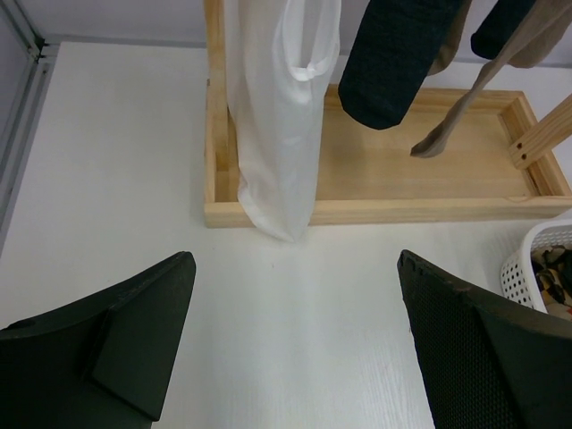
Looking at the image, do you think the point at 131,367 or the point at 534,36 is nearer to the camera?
the point at 131,367

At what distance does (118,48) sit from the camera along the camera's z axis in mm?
621

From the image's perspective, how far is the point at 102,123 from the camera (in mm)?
546

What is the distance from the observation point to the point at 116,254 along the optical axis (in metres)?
0.461

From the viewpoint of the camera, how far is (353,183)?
1.818 ft

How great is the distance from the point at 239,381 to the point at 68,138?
43.4 cm

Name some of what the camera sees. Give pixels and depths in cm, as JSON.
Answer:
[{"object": "navy sock", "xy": [393, 63], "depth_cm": 31.8}]

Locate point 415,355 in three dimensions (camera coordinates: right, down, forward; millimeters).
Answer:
(163, 184, 454)

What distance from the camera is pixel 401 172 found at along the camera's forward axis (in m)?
0.577

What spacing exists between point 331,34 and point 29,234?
1.508 ft

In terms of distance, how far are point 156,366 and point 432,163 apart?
0.576 metres

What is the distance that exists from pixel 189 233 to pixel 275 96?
11.21 inches

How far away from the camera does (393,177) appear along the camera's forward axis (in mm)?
569

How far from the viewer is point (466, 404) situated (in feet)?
0.291

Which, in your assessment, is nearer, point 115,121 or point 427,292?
point 427,292

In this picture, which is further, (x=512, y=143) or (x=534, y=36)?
(x=512, y=143)

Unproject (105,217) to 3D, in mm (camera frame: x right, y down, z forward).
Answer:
(-256, 4, 481)

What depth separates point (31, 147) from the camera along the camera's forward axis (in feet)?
1.682
